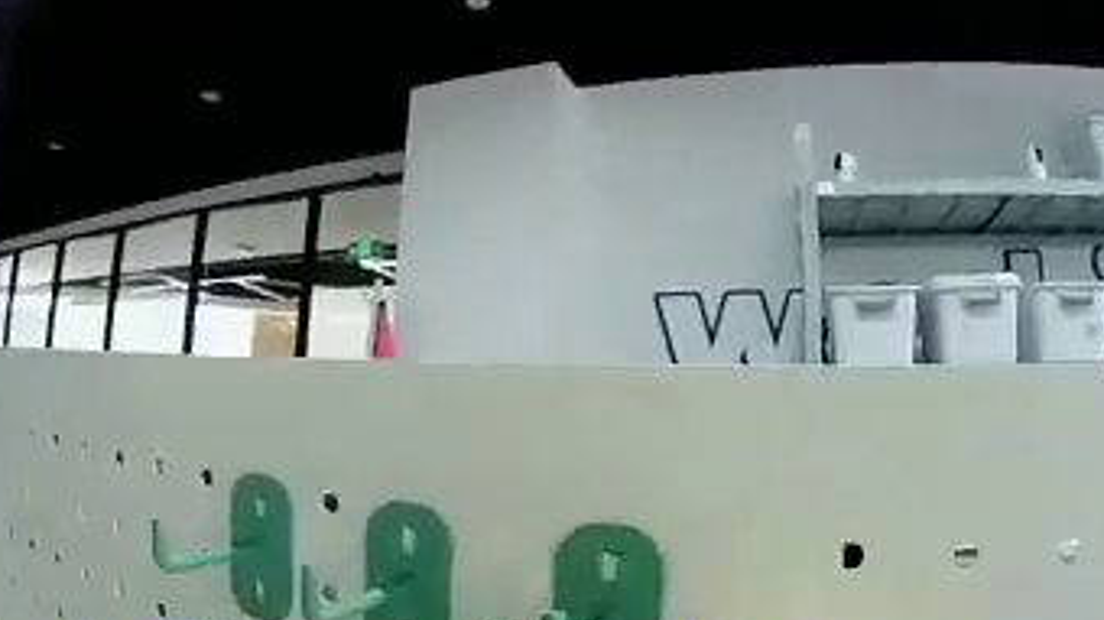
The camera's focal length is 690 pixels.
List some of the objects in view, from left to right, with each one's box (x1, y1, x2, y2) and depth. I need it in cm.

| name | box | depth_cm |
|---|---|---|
| white storage bin | [828, 286, 919, 367] | 174.0 |
| white storage bin | [922, 273, 1023, 364] | 158.2 |

